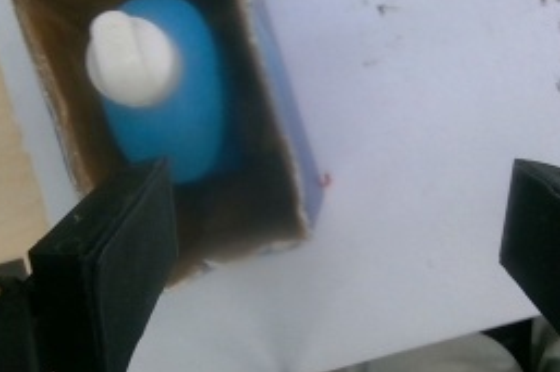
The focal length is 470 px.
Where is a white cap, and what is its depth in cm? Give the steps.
Position in the image: (157, 81)
Edge pixels: (88, 47), (179, 77)
Span in the image = sqrt((179 - 88)^2 + (77 - 47)^2) = 96 px
Physical span ≈ 3.4 cm
Distance from the camera = focal length * physical span / span in the image = 470 * 3.4 / 96 = 16.6 cm
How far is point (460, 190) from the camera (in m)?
0.357
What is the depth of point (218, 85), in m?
0.207
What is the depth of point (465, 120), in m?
0.354
